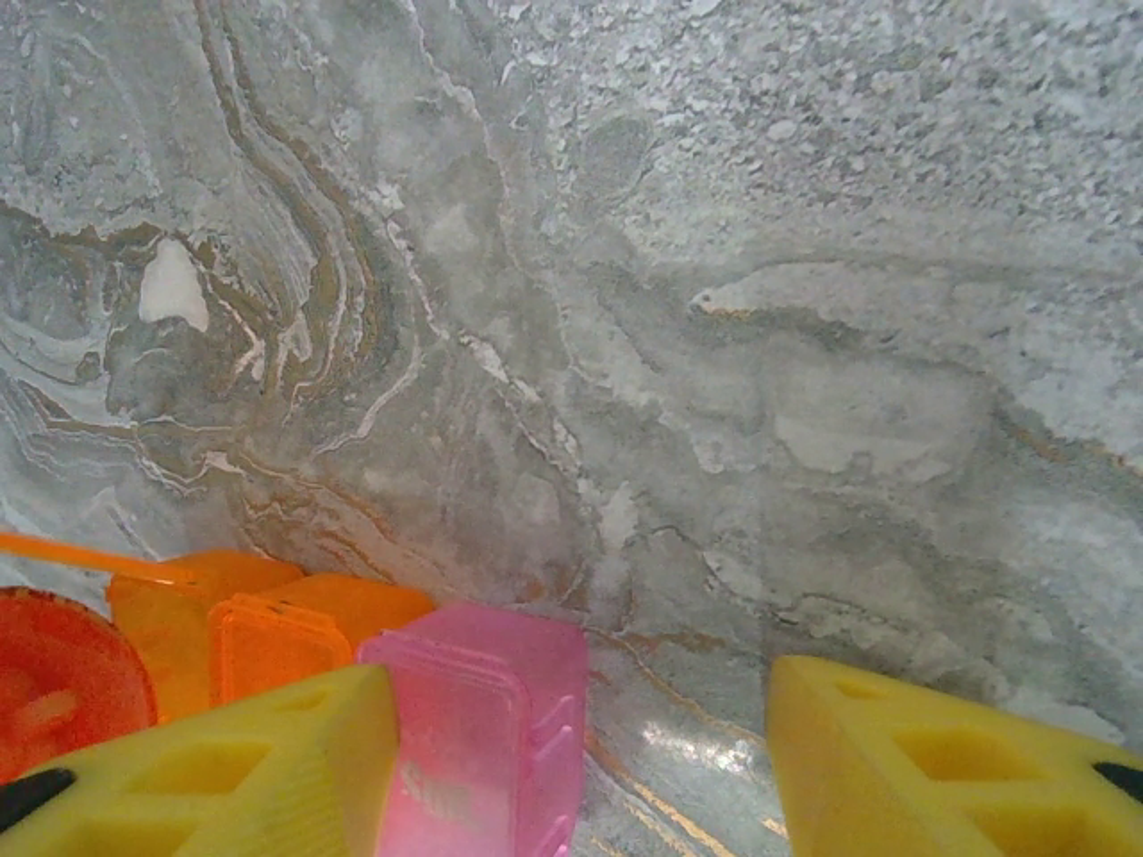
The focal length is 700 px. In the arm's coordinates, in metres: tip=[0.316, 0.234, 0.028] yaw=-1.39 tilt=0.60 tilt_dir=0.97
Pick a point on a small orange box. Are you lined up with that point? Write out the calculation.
Small orange box: pixel (292, 632)
Going straight down, the gripper lands at: (581, 693)
Offset right in the picture ≈ -0.041 m
Offset up in the picture ≈ 0.007 m
Picture right, in the arm's axes = (cos(yaw), sin(yaw)) = (cos(-1.39), sin(-1.39)) = (0.180, -0.984)
Picture up, in the arm's axes = (-sin(yaw), cos(yaw)) = (0.984, 0.180)
Move = offset right × picture right + offset up × picture up = -0.041 × (0.180, -0.984) + 0.007 × (0.984, 0.180) = (0.000, 0.042) m
Target = tip + move = (0.316, 0.234) + (0.000, 0.042) = (0.316, 0.276) m
Distance to move = √(0.000² + 0.042²) = 0.042 m
Lined up (within 0.02 m)? 0.042 ≥ 0.02, so no
